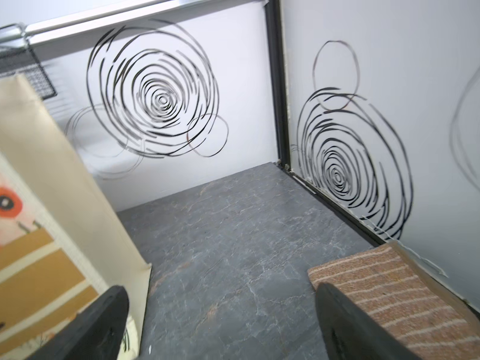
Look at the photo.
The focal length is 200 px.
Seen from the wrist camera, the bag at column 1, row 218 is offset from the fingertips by 7 inches to the left.
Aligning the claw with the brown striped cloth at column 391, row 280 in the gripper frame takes 8 inches to the right and 5 inches down.
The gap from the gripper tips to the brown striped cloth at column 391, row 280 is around 10 inches.
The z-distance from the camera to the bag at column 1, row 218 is 7 inches.
